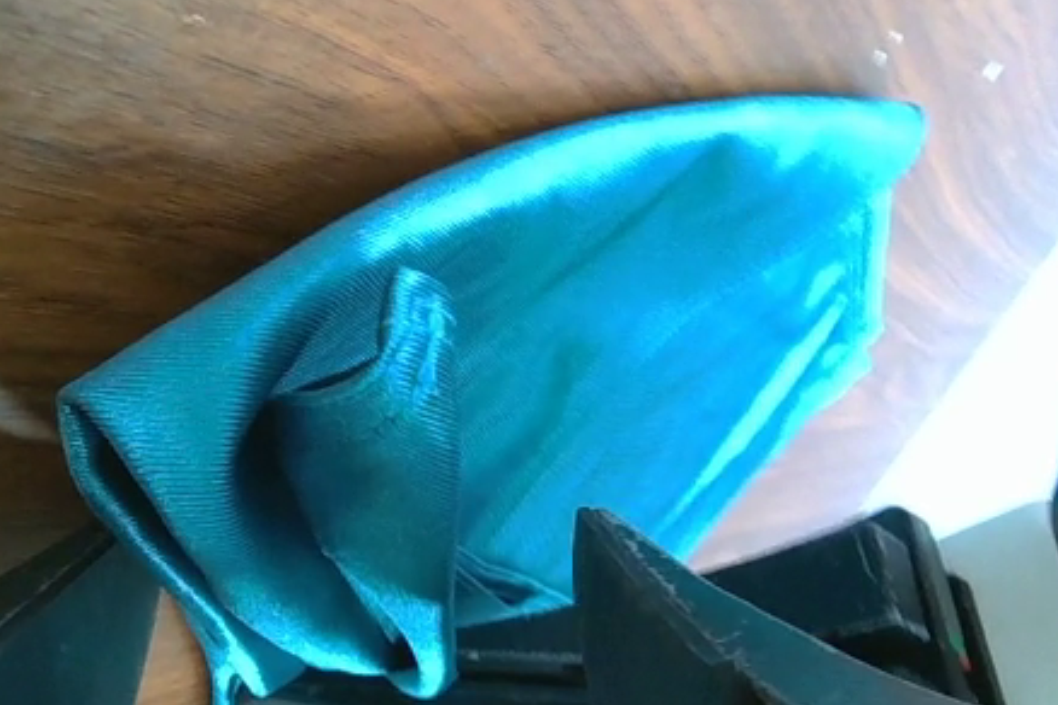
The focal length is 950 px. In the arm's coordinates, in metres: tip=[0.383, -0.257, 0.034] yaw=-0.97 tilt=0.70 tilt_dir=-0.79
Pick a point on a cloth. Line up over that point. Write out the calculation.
Cloth: at (595, 315)
Spot straight below the gripper: (362, 525)
Gap right in the image ~ 0.079 m
Gap up in the image ~ -0.010 m, after correcting for the viewing angle (in raw pixels, the point is above the landing spot)
Image right, in the arm's axes = (cos(yaw), sin(yaw)) = (cos(-0.97), sin(-0.97)) = (0.565, -0.825)
Image up, in the arm's axes = (-sin(yaw), cos(yaw)) = (0.825, 0.565)
Move = gap right * image right + gap up * image up = 0.079 * (0.565, -0.825) + (-0.010) * (0.825, 0.565) = (0.036, -0.071) m
Goal = tip + move = (0.383, -0.257) + (0.036, -0.071) = (0.419, -0.328) m
Distance to move = sqrt(0.036**2 + (-0.071)**2) = 0.080 m
Already lined up (within 0.02 m)? 0.080 >= 0.02, so no
